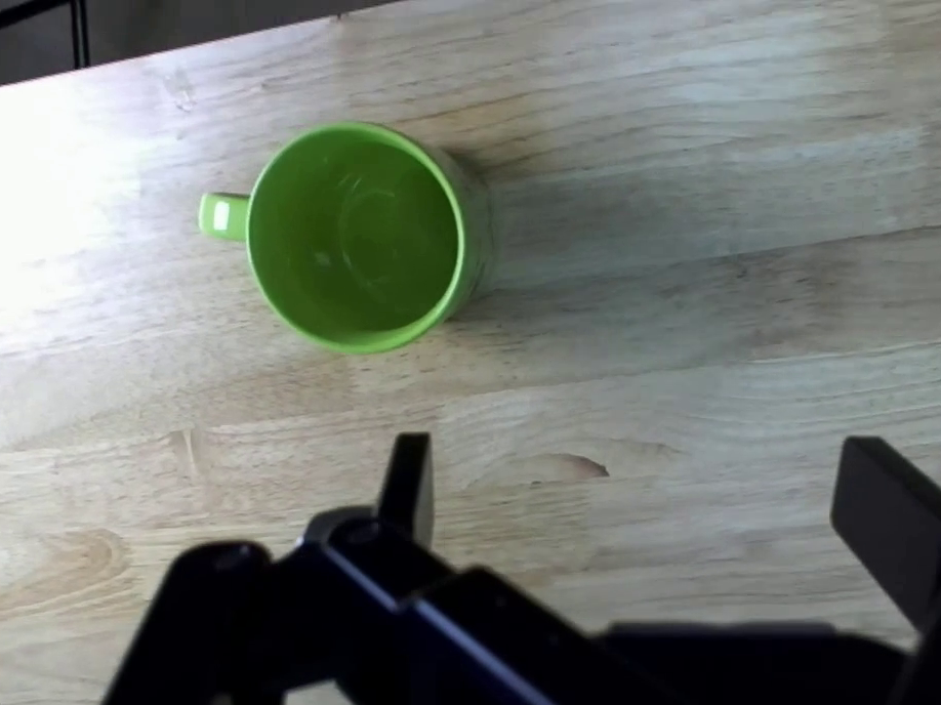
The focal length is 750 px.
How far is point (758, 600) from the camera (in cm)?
38.9
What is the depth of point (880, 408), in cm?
36.0
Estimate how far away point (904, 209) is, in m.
0.340
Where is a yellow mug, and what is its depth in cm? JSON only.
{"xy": [354, 241], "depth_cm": 37.0}
